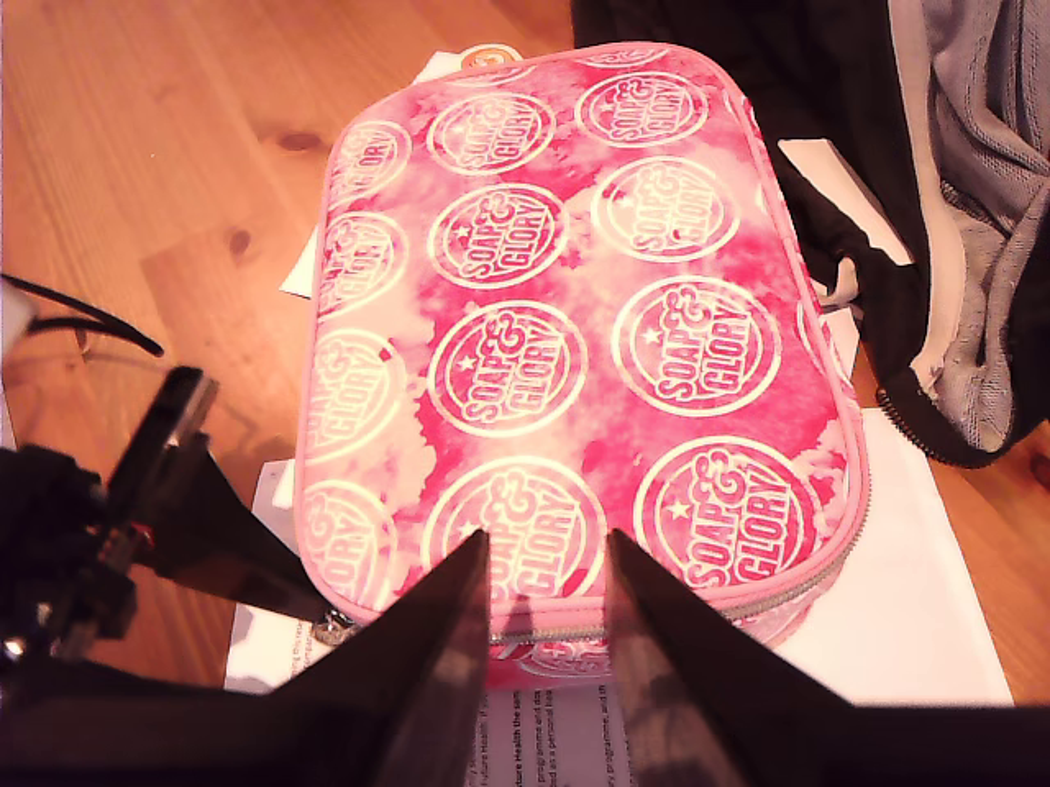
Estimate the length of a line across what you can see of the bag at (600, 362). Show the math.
True size ≈ 18.3 cm
Edges: (300, 421), (817, 321)
Apparent size = √((817 − 300)² + (421 − 321)²) = 527 px
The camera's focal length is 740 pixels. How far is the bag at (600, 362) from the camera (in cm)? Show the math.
Distance = focal length × true size ÷ apparent size = 740 × 18.3 ÷ 527 = 25.7 cm
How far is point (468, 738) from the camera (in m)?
0.11
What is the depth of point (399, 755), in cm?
7.7
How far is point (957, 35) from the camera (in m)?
0.34
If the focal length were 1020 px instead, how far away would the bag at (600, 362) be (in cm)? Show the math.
Distance = focal length × true size ÷ apparent size = 1020 × 18.3 ÷ 527 = 35.4 cm
